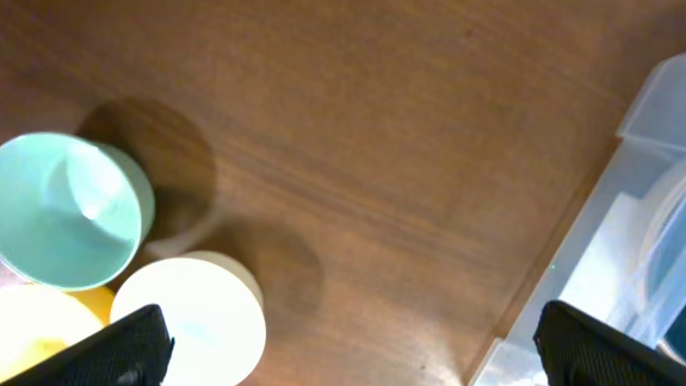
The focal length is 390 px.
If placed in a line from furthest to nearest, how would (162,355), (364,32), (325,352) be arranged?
1. (325,352)
2. (364,32)
3. (162,355)

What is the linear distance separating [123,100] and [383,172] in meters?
0.22

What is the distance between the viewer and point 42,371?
0.214 feet

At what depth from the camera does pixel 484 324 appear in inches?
13.80

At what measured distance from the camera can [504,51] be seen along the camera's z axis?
29.9cm

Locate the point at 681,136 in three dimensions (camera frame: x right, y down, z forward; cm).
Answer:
(22.7, -3.8, 24.7)

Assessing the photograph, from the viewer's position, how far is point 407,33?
0.30 metres

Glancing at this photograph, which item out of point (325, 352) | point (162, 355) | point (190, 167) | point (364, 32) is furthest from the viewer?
point (325, 352)

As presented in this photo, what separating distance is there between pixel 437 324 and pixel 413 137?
0.17m

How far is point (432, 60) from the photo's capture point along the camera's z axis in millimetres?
303

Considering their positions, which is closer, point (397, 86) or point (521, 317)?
point (397, 86)

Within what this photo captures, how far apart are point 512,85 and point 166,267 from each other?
0.31 metres

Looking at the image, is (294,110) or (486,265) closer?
(294,110)

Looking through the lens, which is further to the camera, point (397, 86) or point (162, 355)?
point (397, 86)

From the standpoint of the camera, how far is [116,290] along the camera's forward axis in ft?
1.17

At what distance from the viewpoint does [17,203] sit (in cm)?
31.6

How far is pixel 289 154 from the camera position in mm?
324

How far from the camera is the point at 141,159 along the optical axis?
0.33m

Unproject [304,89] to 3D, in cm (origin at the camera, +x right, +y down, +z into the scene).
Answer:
(-3.0, -8.3, 31.2)

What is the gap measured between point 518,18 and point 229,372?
1.206 ft

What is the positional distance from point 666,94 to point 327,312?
1.055 feet

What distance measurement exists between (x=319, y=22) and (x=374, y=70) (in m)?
0.06

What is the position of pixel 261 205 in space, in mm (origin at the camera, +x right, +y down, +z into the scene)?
(-69, 11, 334)
